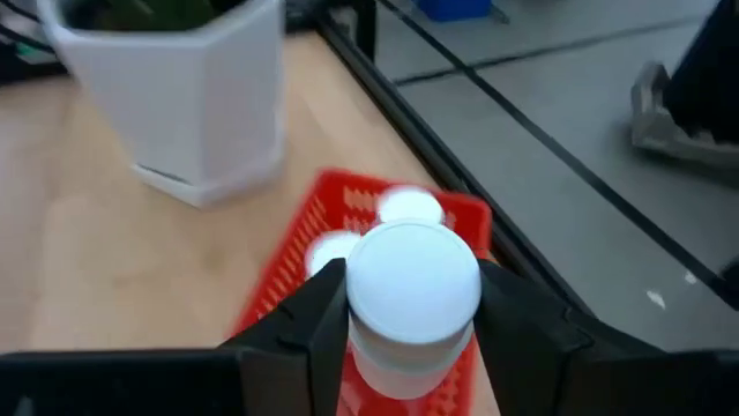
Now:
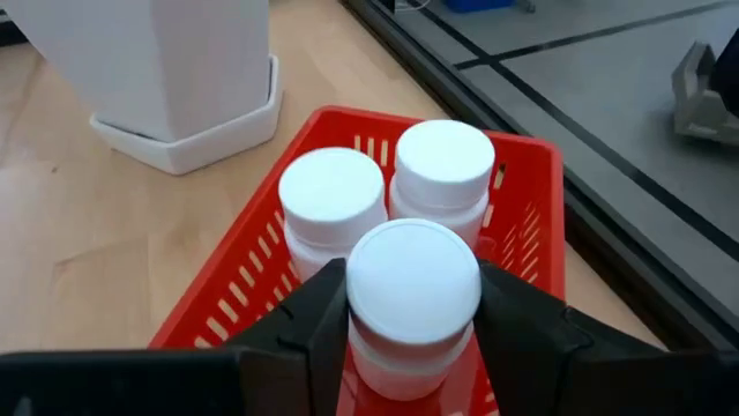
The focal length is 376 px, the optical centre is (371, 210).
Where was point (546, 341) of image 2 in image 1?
on the gripper
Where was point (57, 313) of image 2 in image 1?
[123, 322]
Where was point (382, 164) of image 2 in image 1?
[367, 211]
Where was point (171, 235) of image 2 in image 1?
[203, 260]
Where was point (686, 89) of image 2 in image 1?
[642, 104]
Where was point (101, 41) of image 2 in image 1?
[158, 120]
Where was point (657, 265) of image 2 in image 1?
[556, 287]
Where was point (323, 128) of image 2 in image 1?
[325, 187]
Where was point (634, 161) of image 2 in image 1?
[596, 170]
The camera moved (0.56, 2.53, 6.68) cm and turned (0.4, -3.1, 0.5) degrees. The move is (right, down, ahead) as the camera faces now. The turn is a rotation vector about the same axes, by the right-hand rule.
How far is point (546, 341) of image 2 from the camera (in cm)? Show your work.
Same point in image 1: it moves with the camera, so can't triangulate
Depth ~ 6.5 cm
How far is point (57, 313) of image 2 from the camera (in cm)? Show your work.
Same point in image 1: (123, 322)
Lens distortion: small
Without the rotation = (123, 322) rotated by (-0.4, 3.1, -0.5) degrees = (152, 323)
Disparity in x = 152 - 57 = 95 px
Pixels from centre = 152 - 371 = -219 px
Depth = (focal length * move right - pixels from centre * move ahead) / disparity = (376 * 0.56 - (-219) * 6.68) / 95 = (210.56 - (-1462.92)) / 95 = 1673.48 / 95 = 17.6 cm
